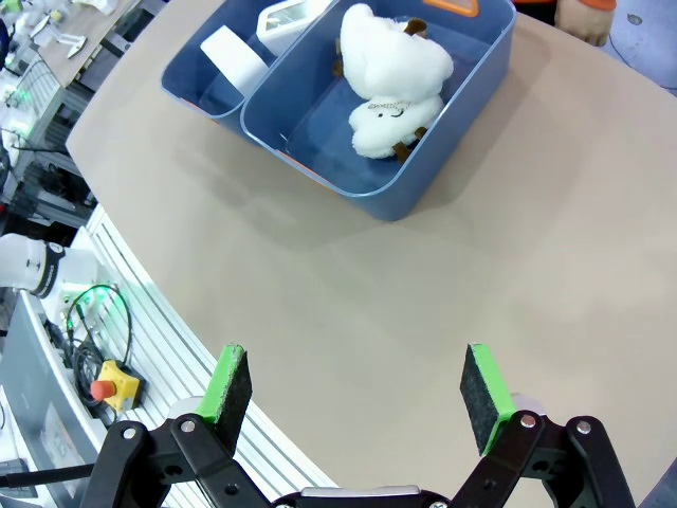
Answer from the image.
In this image, is the spot at pixel column 68, row 31 over 700 mm away from the camera? Yes or no? yes
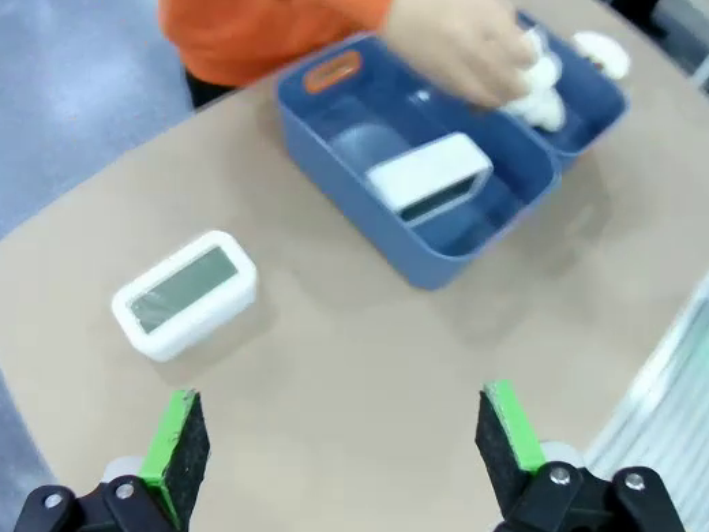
In this image, is the spot at pixel column 694, row 197 over 1600 mm away from the camera? Yes or no? no
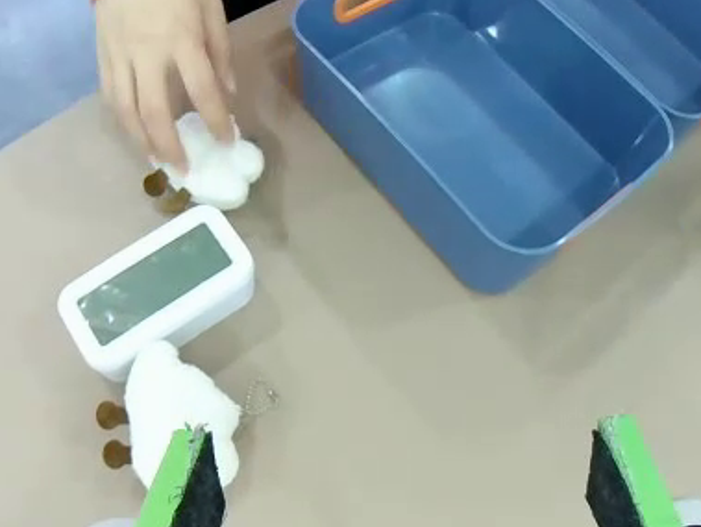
In this image, is the spot at pixel column 655, row 424 over 300 mm away from the camera? Yes or no? yes
